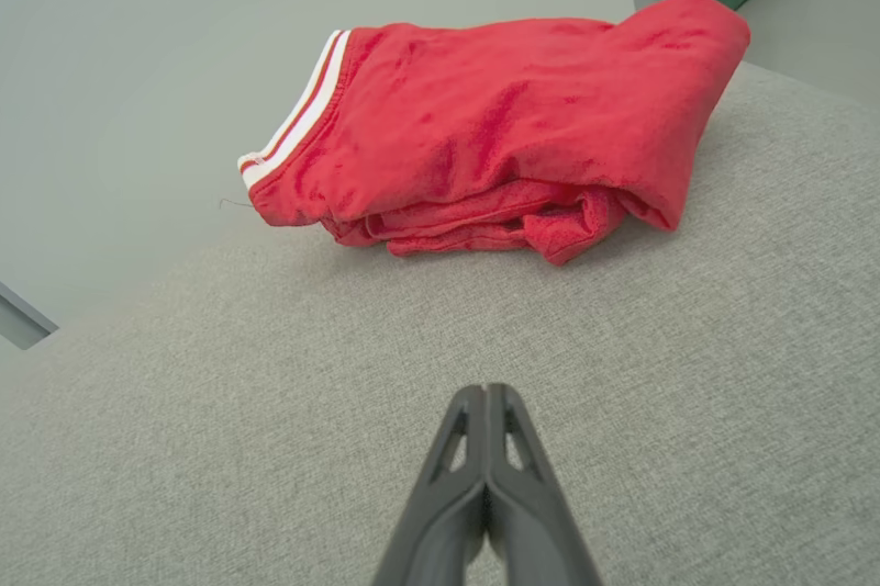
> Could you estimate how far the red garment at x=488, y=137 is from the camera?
~220 millimetres.
